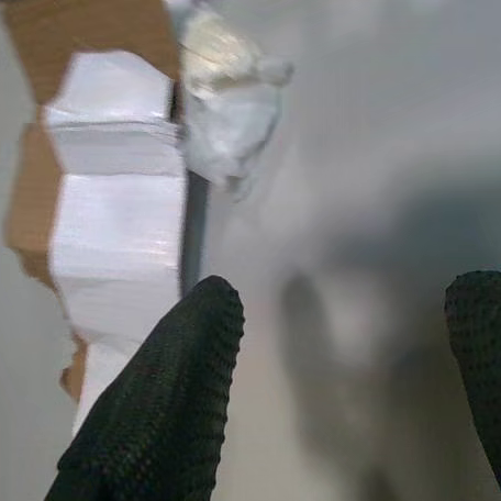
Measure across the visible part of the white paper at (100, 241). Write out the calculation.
Real span ≈ 5.6 cm
Edge pixels: (50, 243), (182, 239)
Span in pixels = √((182 - 50)² + (243 - 239)²) = 132 px
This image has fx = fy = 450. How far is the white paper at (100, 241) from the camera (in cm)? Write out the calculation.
Depth = focal length · real span / span in pixels = 450 · 5.6 / 132 = 19.1 cm
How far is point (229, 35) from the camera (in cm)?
17.5
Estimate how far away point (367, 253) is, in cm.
14.1
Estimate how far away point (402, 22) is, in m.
0.143
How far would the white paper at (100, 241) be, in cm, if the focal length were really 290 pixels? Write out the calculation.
Depth = focal length · real span / span in pixels = 290 · 5.6 / 132 = 12.3 cm
